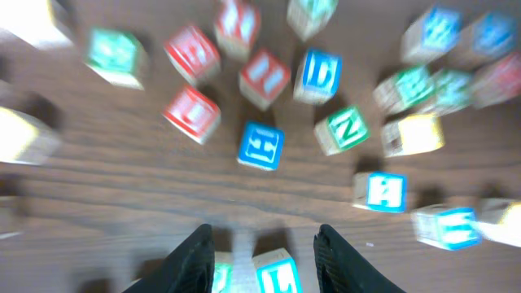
With respect to the fingers, the blue block at pixel <386, 184> is located on the right.
Going by the hand-eye camera, the hand must shift toward the wooden block at pixel <273, 264> down.
Right now, the blue-edged cube at pixel <263, 137> is twelve centimetres from the gripper tips.
To be in line with the wooden block at pixel <273, 264>, the fingertips should slide one centimetre to the right.
The gripper's remaining advance to be level with the wooden block at pixel <273, 264> is seven centimetres.
